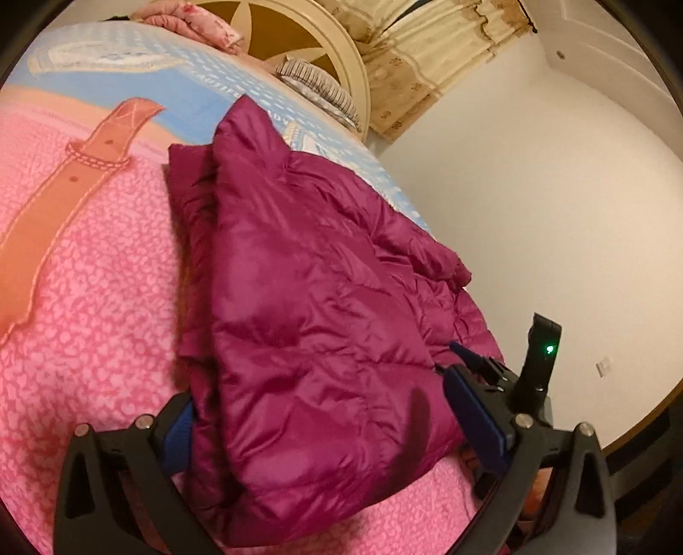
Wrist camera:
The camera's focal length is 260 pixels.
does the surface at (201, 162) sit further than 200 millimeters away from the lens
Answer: No.
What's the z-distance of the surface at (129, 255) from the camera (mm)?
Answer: Around 106 millimeters.
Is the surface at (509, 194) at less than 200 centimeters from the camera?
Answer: Yes.
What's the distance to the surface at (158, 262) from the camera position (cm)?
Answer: Around 11.9 centimeters.
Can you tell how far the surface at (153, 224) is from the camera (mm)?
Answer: Around 128 millimeters.
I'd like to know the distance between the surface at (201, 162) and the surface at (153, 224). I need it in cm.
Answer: Around 5.7 centimeters.
